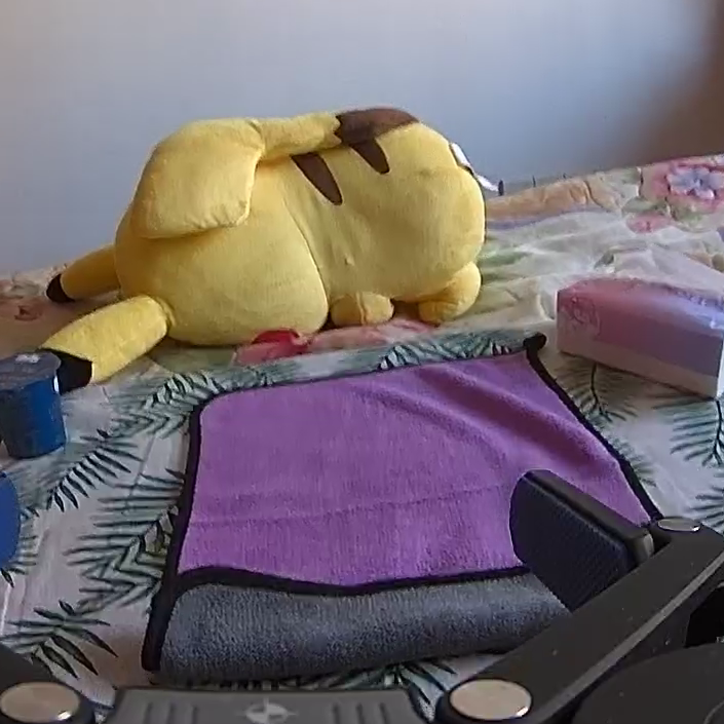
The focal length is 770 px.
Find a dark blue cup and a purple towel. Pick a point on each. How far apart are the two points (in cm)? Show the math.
Dark blue cup: at (25, 407), depth ~ 54.3 cm
Purple towel: at (397, 473), depth ~ 47.8 cm
Gap in the image plane ~ 26.5 cm
Depth gap = 54.3 - 47.8 = 6.5 cm
Distance = sqrt(gap in the image plane**2 + depth gap**2) = sqrt(26.5**2 + 6.5**2) = 27.3 cm
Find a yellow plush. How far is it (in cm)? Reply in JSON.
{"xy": [305, 242], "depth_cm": 75.3}
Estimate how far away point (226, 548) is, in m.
0.43
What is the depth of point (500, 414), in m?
0.52
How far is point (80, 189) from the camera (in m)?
1.79
